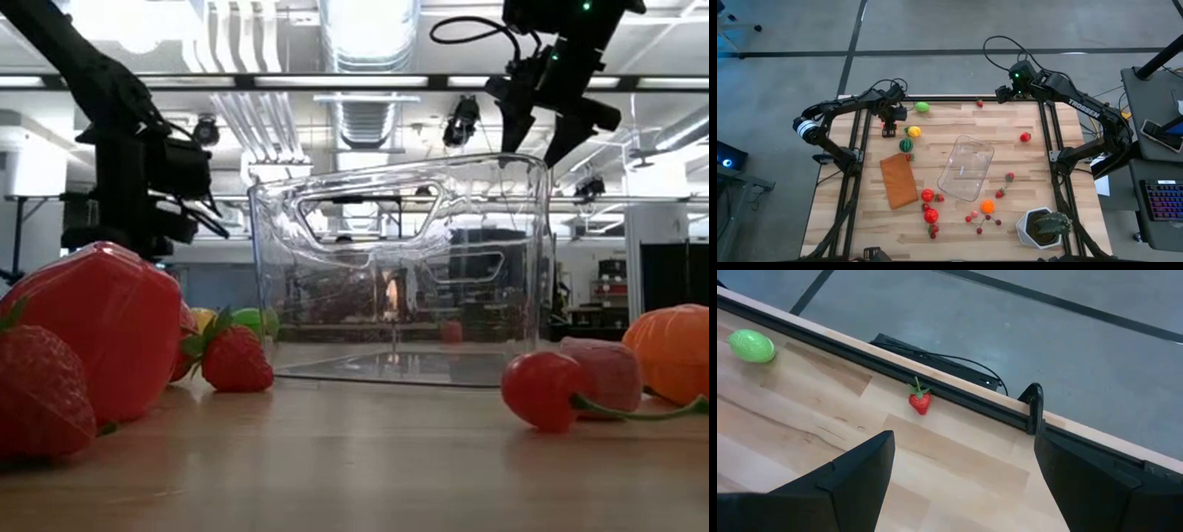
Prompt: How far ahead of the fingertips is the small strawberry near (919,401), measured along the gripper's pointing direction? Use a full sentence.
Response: The approach depth from the fingertips to the small strawberry near (919,401) is about 8.8 inches.

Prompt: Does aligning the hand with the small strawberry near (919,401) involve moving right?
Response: No.

